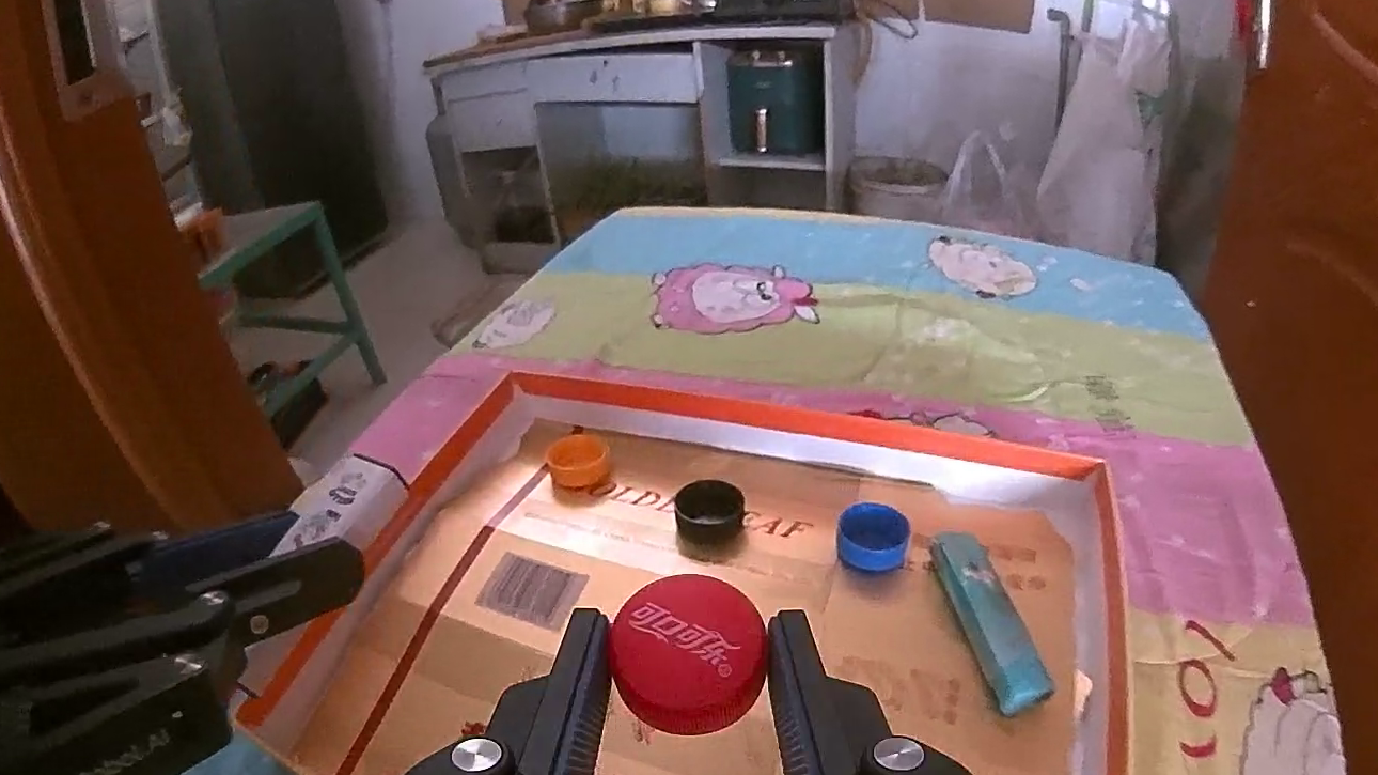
- Which border of the frame, left or right, lies nearest the light-blue lighter?
- Right
- A cursor meant for the blue cap near (873, 536) was placed on the orange cap near (579, 461) by mistake. Which direction, as seen in this photo, corrects it: right or left?
- Right
- If you sort the light-blue lighter and the black cap near (709, 514) by negative x ascending, which is at index 0, the black cap near (709, 514) or the light-blue lighter?
- The light-blue lighter
- Were the photo reflected across its horizontal midline, where would the shallow cardboard tray near (1113, 582) end up, right or left?
- Right
